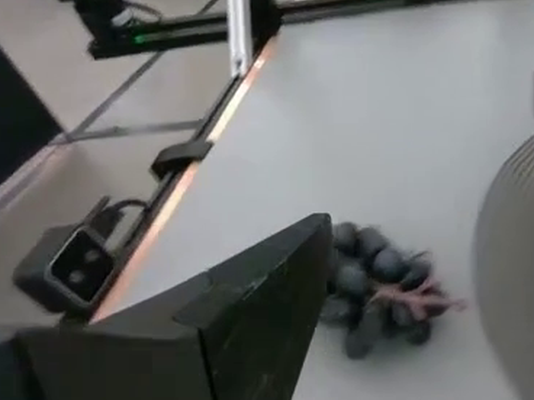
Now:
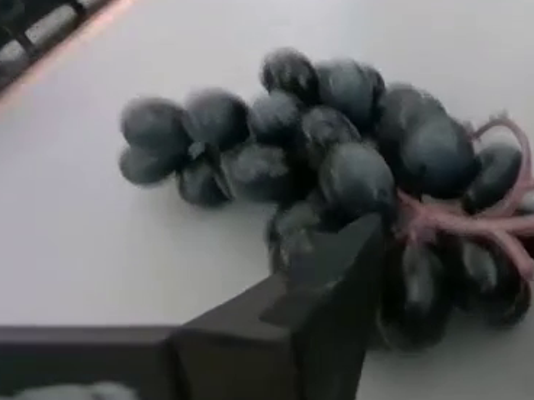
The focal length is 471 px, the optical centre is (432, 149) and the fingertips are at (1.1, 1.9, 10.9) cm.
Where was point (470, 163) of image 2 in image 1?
[405, 267]
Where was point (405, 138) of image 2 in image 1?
[373, 258]
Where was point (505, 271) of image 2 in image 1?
[410, 318]
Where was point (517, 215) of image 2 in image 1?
[422, 293]
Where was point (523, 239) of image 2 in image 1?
[425, 305]
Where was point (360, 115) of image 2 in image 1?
[349, 246]
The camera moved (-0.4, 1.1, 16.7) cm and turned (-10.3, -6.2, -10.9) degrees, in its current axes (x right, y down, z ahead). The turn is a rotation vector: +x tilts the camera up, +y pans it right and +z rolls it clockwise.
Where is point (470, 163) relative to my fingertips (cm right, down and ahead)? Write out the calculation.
In image 1: (405, 267)
Lens distortion: small, but the shift is too small to rely on once the turn is undone
Depth by eye: about 11.7 cm
Right of the camera = (x - centre x) * depth / focal length = (470 - 432) * 11.7 / 471 = 0.9 cm
Down from the camera = (y - centre y) * depth / focal length = (163 - 149) * 11.7 / 471 = 0.3 cm
Offset = (right, down, depth) - fingertips = (0.9, 0.3, 11.7) - (1.1, 1.9, 10.9) = (-0.2, -1.6, 0.8) cm
Between the fingers? maybe
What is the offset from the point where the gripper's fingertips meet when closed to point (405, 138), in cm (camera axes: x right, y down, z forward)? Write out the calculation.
In image 1: (373, 258)
Lens distortion: small
With the camera's turn undone = (373, 258) rotated by (10.3, 6.2, 10.9) degrees = (414, 163)
Shift in y = 163 - 138 = 25 px
Pixels from centre = 163 - 149 = 14 px
Depth = (focal length * move down - pixels from centre * move ahead) / shift = (471 * 1.1 - 14 * 16.7) / 25 = (518.1 - 233.8) / 25 = 284.3 / 25 = 11.4 cm
Right of the camera = (x - centre x) * depth / focal length = (405 - 432) * 11.4 / 471 = -0.7 cm
Down from the camera = (y - centre y) * depth / focal length = (138 - 149) * 11.4 / 471 = -0.3 cm
Offset = (right, down, depth) - fingertips = (-0.7, -0.3, 11.4) - (1.1, 1.9, 10.9) = (-1.8, -2.2, 0.5) cm
Between the fingers? no
